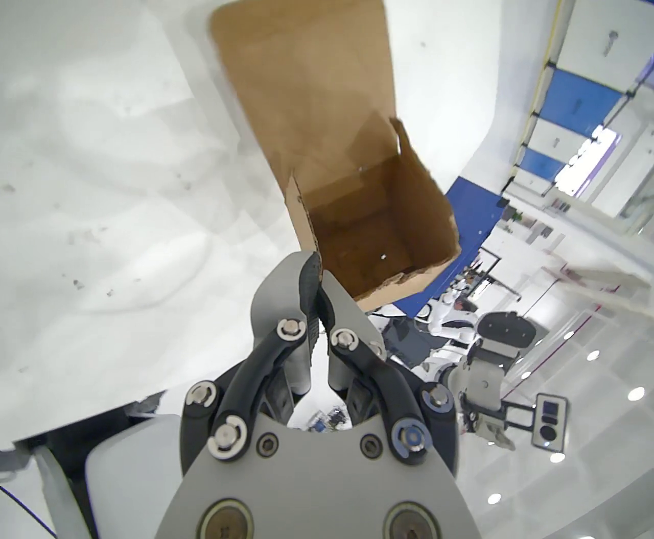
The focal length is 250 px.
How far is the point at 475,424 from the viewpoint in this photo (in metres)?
0.26

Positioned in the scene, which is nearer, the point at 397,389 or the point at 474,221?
the point at 397,389

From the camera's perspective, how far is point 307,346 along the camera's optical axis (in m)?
0.09

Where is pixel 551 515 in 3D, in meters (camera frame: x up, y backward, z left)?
(-4.752, -4.075, -4.610)

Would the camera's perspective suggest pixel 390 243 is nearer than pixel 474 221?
Yes

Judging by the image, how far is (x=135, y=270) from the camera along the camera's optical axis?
0.547 feet

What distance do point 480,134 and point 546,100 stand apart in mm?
4737

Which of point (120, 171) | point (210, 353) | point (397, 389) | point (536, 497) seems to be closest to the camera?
point (397, 389)

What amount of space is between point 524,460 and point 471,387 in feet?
23.19

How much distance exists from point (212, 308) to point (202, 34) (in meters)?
0.21

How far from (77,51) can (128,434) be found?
436 millimetres

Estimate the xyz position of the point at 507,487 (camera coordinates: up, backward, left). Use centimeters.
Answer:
(-458.0, -479.6, -408.2)

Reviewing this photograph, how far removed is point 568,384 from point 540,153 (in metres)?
5.36

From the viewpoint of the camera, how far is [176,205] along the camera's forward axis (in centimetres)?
16.0

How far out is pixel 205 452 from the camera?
56 millimetres

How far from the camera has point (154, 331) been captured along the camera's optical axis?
21.4 cm

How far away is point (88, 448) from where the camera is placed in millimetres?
305

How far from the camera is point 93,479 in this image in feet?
0.87

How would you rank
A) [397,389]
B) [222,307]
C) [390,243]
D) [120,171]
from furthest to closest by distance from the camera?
[222,307], [390,243], [120,171], [397,389]

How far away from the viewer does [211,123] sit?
144 mm

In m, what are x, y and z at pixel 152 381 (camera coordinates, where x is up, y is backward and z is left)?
(-0.114, -0.257, 0.181)

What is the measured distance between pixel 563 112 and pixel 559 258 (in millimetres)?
3885

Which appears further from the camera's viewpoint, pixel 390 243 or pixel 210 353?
pixel 210 353
